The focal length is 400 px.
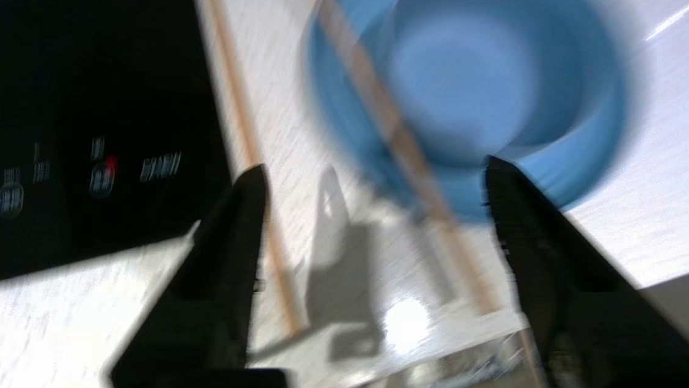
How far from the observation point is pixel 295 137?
25.0 cm

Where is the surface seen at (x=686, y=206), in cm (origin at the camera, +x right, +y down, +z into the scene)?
(21.9, 0.8, 25.0)

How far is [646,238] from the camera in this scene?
24.5 centimetres

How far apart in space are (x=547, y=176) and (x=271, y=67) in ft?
0.594

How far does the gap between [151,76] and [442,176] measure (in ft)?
0.614

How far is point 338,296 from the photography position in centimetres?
23.1

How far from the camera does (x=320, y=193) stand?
0.243 meters

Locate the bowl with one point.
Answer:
(476,79)

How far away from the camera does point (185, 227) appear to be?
8.89 inches

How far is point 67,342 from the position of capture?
0.218 meters

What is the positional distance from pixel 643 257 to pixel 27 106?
38.9 centimetres

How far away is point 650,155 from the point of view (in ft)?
0.842

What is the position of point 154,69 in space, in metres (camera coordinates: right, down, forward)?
(-0.119, -0.077, 0.248)

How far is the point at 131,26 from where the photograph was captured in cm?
25.5

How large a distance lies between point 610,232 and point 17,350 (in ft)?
1.154
